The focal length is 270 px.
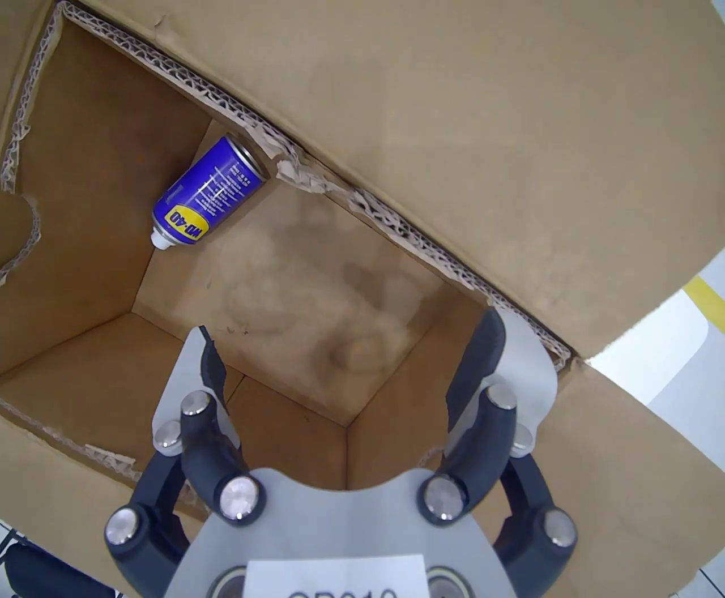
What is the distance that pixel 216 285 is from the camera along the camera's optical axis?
0.293 m

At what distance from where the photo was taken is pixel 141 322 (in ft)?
0.976

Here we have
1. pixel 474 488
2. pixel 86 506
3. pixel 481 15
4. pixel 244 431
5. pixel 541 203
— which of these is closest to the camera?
pixel 474 488

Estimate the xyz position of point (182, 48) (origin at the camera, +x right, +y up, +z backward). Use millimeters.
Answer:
(-70, 101, -101)

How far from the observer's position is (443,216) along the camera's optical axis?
12.4cm

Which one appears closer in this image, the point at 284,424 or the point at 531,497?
the point at 531,497

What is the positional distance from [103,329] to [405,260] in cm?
31.5

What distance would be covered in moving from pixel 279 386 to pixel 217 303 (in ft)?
0.403

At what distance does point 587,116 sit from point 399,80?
7.9 cm

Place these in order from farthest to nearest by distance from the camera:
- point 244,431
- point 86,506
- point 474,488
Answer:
point 244,431
point 86,506
point 474,488

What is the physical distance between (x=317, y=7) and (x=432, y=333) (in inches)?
10.78

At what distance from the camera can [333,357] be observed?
322mm

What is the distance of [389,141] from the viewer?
4.42 inches

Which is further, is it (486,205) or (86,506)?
(86,506)

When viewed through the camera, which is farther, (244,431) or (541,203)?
(244,431)

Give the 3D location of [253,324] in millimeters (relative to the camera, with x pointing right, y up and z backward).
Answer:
(-116, -30, -307)

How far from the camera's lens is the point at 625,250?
4.94 inches

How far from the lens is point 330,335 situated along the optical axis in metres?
0.313

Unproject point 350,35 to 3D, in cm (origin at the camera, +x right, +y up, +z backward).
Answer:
(-0.2, 10.0, -9.7)

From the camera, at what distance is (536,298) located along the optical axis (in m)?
0.139

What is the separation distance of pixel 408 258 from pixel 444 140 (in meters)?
0.181

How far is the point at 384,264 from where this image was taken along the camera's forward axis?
0.290m

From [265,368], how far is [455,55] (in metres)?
0.323
